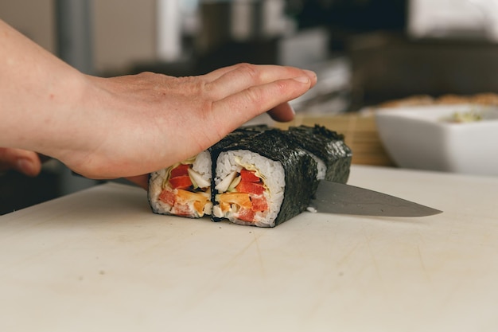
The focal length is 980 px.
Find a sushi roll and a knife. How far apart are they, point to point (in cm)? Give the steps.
Sushi roll: pixel (261, 179), depth ~ 61.1 cm
Knife: pixel (363, 202), depth ~ 63.5 cm
Gap in the image plane ~ 6.8 cm
Depth gap = 63.5 - 61.1 = 2.4 cm
Total distance = sqrt(gap in the image plane**2 + depth gap**2) = sqrt(6.8**2 + 2.4**2) = 7.2 cm
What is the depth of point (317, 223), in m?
0.623
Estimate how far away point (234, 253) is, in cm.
56.8
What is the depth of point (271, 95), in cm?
61.9
